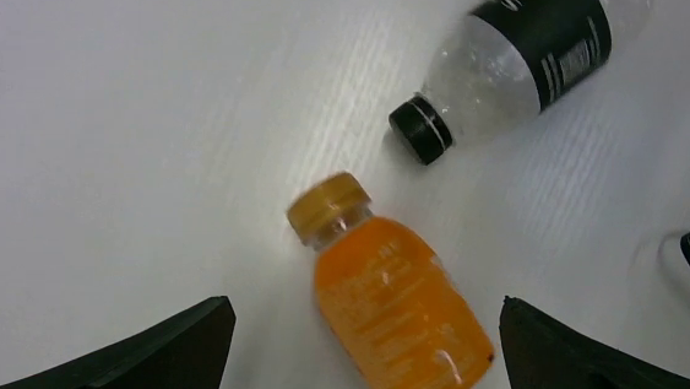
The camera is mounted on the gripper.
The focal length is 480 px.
Quick one: is the orange bottle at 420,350 leftward of the tool tip?
Nope
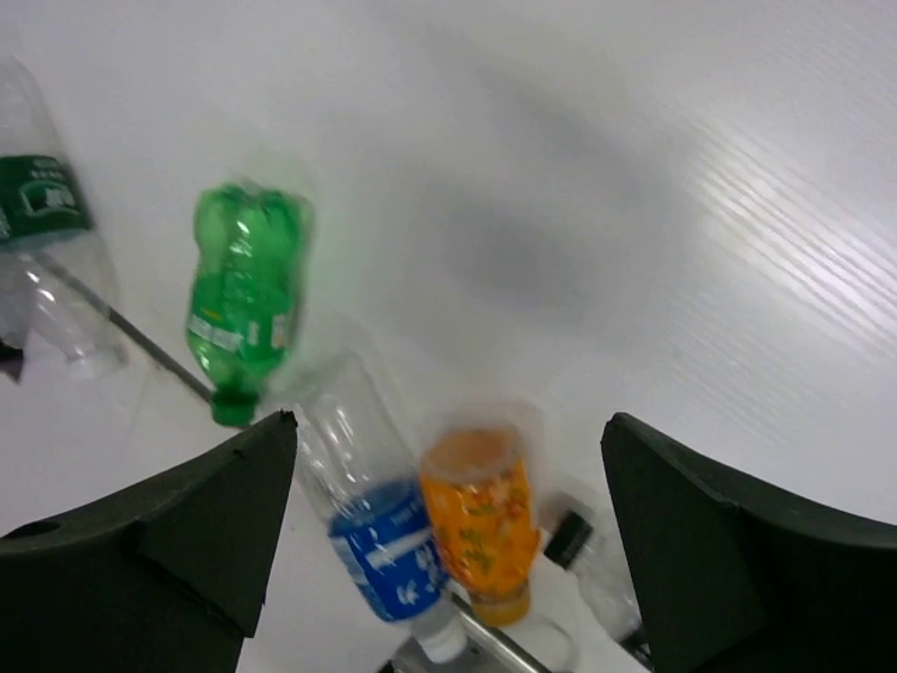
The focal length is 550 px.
Quick one: is the blue label leftward of the tool tip?
Yep
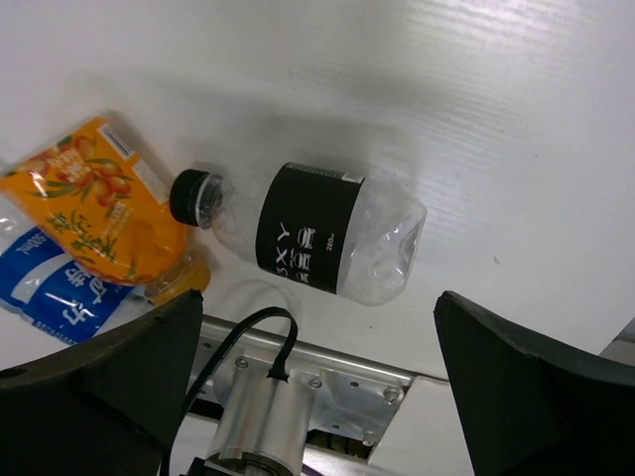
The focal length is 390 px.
Quick one: is the blue label at 73,302 leftward of the tool tip?
Yep
